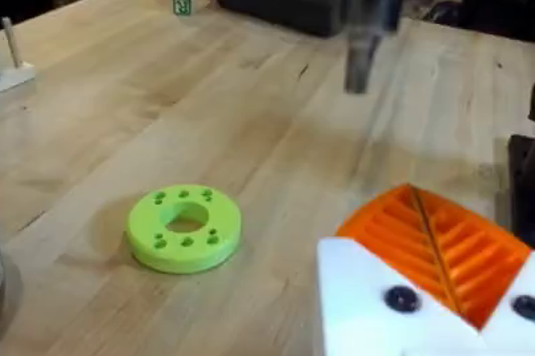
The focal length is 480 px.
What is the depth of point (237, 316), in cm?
33.7
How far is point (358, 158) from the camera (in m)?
0.516
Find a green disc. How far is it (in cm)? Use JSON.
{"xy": [184, 226], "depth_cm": 39.9}
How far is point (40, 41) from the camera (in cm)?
67.1
